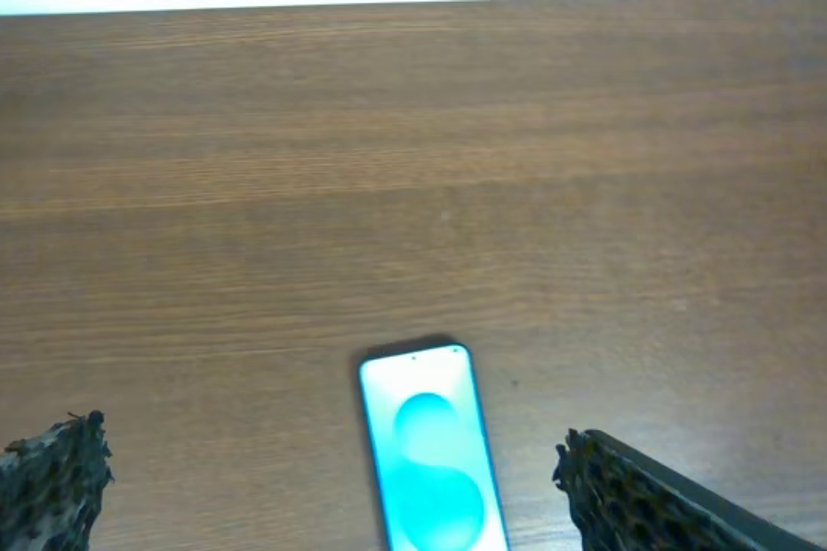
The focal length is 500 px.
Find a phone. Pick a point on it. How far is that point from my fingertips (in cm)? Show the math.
Where the fingertips would meet: pixel (339, 452), depth ≈ 9.5 cm
Phone: pixel (437, 481), depth ≈ 31.6 cm
Ahead = object depth − fingertip depth = 31.6 − 9.5 = 22.1 cm
Right of the fingertips ≈ 6.0 cm
Down from the fingertips ≈ 9.7 cm
Total distance = √(ahead² + right² + down²) = √(22.1² + 6.0² + 9.7²) = 24.9 cm
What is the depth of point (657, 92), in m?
0.387
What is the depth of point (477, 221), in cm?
35.7
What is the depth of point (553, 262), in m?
0.357
